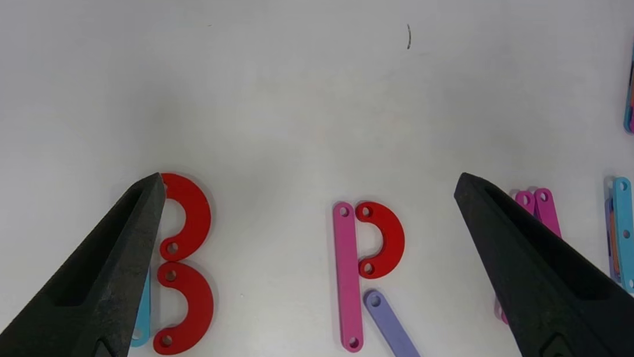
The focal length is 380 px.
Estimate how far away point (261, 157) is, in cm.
33.5
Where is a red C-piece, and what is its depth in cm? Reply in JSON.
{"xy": [377, 265], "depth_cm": 33.8}
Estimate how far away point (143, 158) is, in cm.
31.6
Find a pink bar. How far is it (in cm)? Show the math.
Position in the image: (343, 214)
Opposite edges: (343, 202), (353, 352)
Span in pixels = sqrt((353 - 343)^2 + (352 - 202)^2) = 150 px
Real span: about 13.2 cm
Distance = focal length * real span / span in pixels = 380 * 13.2 / 150 = 33.4 cm
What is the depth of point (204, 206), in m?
0.317
